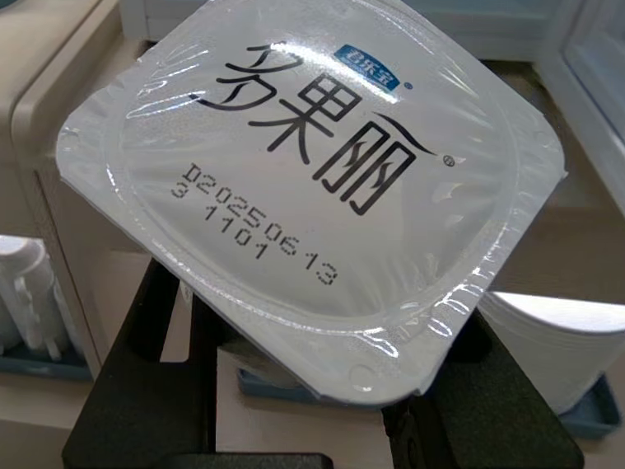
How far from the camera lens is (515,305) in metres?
0.632

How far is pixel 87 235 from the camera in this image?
42.2cm

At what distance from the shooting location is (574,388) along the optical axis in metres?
0.738

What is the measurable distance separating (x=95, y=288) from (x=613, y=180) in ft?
1.385

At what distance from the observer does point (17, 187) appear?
38.4cm

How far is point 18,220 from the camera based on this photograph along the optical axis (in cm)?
41.2

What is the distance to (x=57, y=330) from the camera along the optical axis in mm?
724

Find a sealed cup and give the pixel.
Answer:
(313, 177)

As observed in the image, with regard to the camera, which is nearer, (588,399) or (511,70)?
(511,70)

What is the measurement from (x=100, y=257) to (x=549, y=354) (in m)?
0.525

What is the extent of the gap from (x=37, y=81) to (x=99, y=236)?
0.424 feet

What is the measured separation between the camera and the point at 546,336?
647mm

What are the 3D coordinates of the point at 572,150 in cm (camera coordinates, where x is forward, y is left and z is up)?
(40.7, -18.3, 6.0)

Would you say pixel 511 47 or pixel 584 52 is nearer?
pixel 584 52

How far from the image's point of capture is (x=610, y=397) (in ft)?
2.594

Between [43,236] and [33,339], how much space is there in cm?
37.0

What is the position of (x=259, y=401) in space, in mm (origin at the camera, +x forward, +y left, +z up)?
(772, 77, -240)
